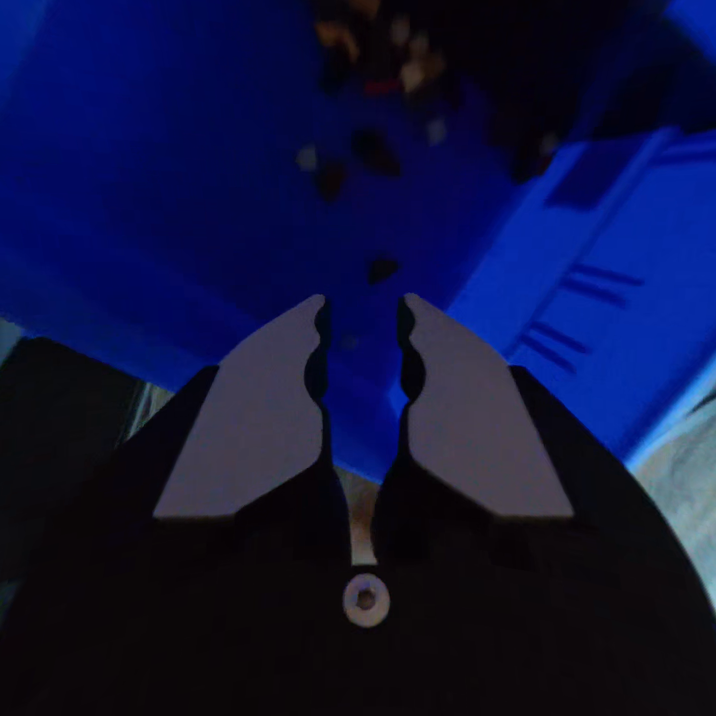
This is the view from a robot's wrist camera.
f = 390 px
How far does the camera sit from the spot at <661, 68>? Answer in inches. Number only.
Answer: 3.7
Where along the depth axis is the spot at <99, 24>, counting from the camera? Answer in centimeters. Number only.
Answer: 12.7
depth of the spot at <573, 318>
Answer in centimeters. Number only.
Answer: 12.0
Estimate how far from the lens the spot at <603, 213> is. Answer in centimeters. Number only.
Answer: 12.4
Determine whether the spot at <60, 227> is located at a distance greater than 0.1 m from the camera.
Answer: Yes.
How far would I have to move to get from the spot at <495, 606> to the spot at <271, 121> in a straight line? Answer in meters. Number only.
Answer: 0.161
